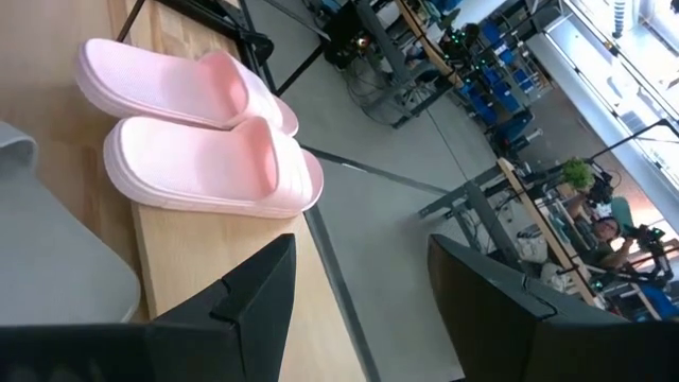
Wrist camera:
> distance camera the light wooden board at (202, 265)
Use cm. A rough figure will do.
Its depth is about 29 centimetres.
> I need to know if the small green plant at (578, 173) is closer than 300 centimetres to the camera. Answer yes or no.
Yes.
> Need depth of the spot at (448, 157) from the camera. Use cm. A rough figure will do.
Estimated at 461 centimetres.
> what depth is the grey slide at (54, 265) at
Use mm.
240 millimetres or so.
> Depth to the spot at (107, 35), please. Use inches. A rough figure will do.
I'd estimate 16 inches.
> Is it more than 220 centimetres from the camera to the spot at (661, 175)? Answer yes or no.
Yes.
